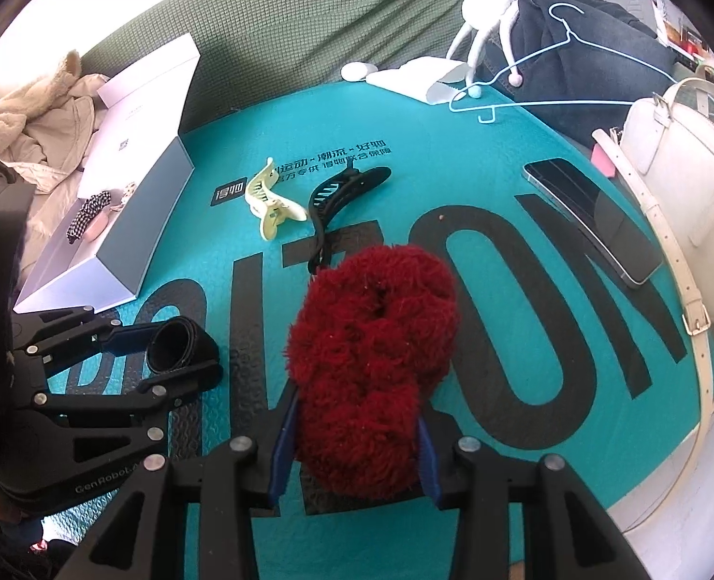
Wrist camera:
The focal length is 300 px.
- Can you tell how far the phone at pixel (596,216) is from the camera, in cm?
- I'd say 18 cm.
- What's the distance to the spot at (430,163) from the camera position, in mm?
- The depth is 250 mm.
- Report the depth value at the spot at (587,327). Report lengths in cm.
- About 14 cm.
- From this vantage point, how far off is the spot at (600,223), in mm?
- 176 mm, roughly.
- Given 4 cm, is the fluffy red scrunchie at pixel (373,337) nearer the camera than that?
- no
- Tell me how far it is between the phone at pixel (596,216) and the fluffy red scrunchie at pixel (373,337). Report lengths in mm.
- That's roughly 221 mm.
